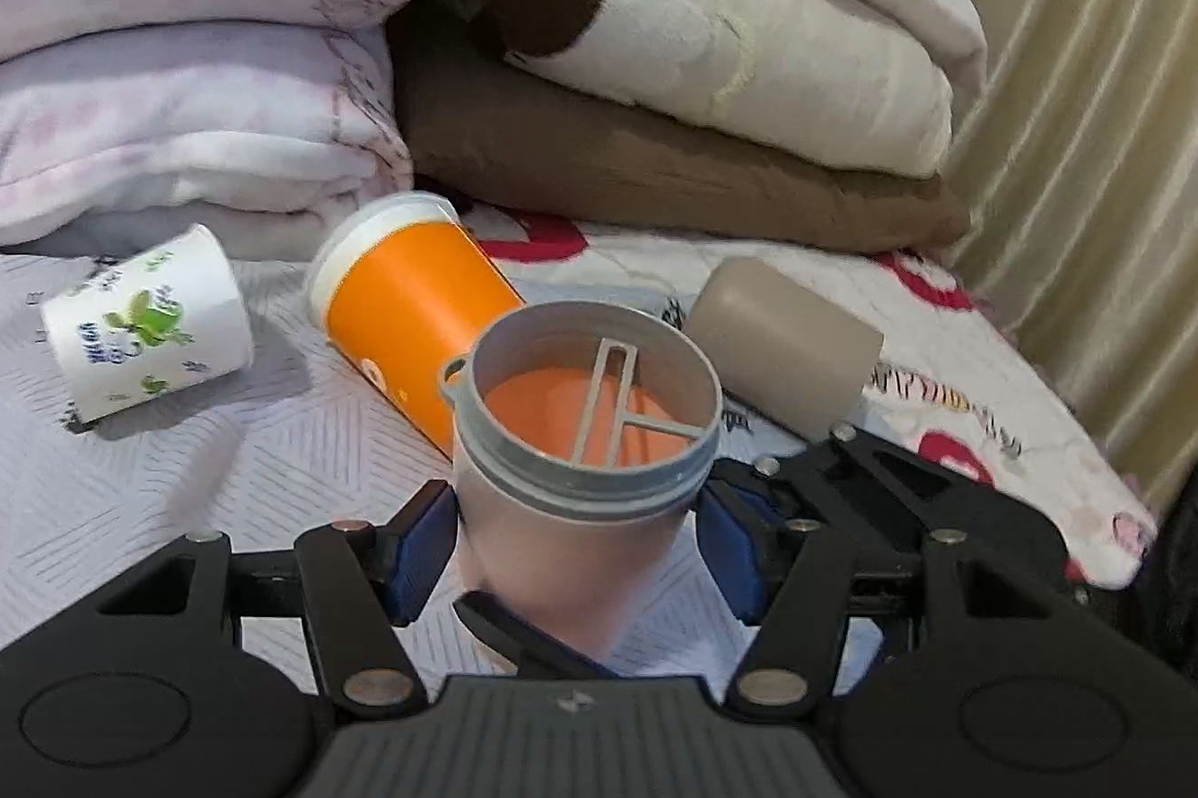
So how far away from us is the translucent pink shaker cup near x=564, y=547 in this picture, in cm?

13.4

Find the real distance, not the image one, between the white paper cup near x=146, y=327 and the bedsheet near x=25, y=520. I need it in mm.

94

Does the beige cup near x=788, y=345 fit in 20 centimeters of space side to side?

yes

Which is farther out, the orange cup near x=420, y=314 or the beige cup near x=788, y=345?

beige cup

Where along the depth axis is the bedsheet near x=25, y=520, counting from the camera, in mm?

184

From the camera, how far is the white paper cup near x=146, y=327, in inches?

8.8

